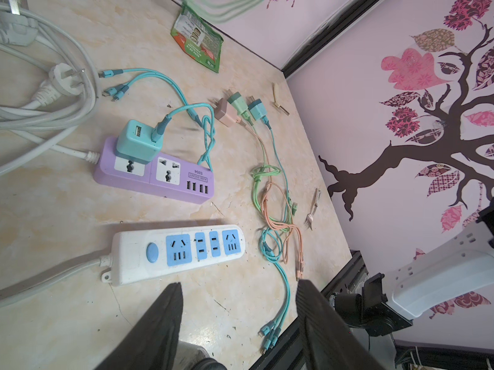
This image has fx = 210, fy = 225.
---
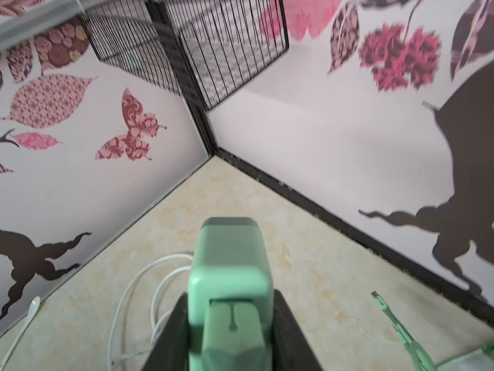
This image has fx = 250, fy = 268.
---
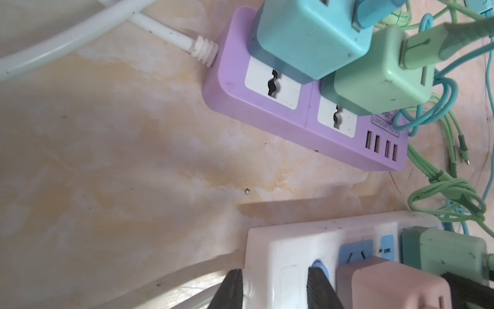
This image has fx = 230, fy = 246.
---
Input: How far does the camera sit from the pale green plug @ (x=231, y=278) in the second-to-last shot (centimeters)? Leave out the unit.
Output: 7.7
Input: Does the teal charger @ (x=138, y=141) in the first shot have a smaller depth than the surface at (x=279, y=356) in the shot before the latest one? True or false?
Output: False.
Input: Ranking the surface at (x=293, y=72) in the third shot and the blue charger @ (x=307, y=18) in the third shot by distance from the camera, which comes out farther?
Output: surface at (x=293, y=72) in the third shot
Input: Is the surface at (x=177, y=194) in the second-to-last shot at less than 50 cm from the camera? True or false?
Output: False.
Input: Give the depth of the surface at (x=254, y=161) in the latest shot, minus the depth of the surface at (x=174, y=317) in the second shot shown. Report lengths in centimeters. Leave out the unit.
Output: 7.2
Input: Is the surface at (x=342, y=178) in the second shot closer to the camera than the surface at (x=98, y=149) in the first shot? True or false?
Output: False.
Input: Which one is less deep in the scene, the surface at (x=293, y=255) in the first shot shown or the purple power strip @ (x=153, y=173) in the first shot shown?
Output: purple power strip @ (x=153, y=173) in the first shot shown
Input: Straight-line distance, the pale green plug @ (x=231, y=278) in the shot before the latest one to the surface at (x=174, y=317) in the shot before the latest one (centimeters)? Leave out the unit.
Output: 2.1
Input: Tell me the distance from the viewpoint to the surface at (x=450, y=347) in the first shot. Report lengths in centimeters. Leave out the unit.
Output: 63.1
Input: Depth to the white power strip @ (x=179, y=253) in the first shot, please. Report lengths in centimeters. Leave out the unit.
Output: 26.3
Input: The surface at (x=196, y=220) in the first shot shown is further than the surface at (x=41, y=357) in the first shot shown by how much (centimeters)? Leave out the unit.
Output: 15.1
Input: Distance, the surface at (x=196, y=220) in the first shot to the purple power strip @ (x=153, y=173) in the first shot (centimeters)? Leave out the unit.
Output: 10.0
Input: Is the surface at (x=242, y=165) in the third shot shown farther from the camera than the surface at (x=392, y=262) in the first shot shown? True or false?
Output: False.
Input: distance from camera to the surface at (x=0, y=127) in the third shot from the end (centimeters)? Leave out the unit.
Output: 17.7
